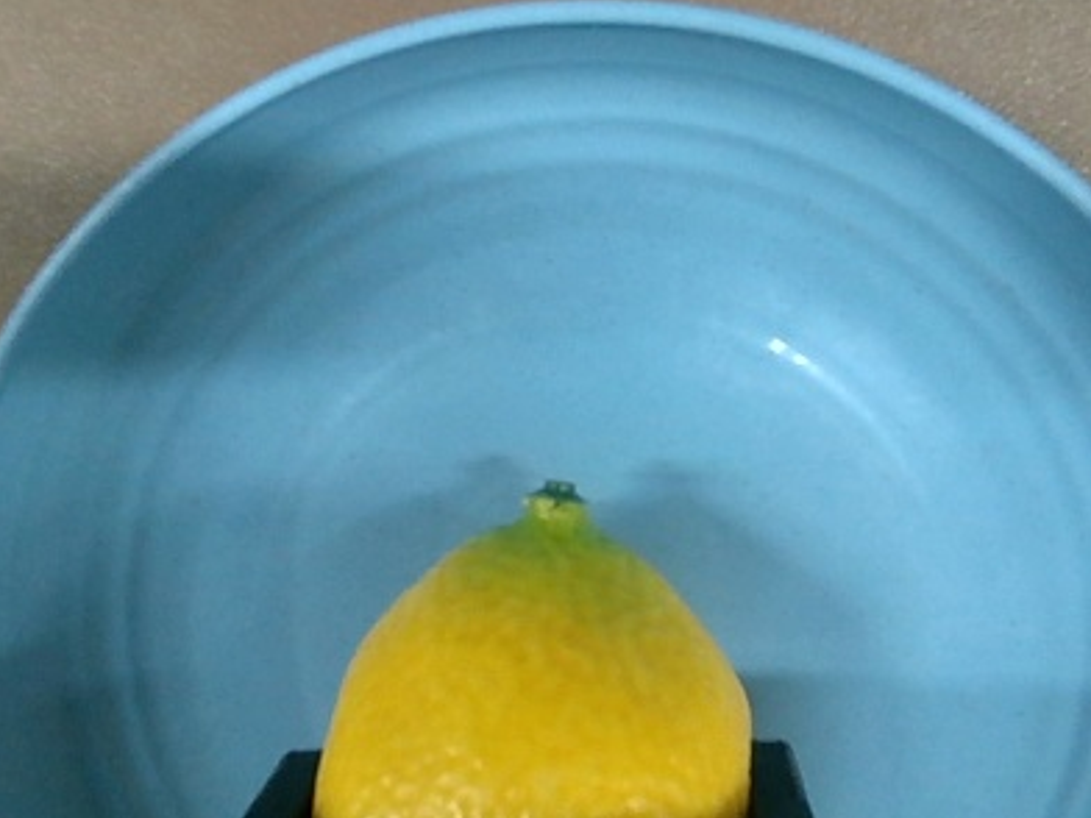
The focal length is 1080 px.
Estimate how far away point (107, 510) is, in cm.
16.5
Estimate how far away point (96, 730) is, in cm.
17.3
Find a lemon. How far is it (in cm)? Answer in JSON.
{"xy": [530, 797], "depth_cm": 11.9}
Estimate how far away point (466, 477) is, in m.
0.170
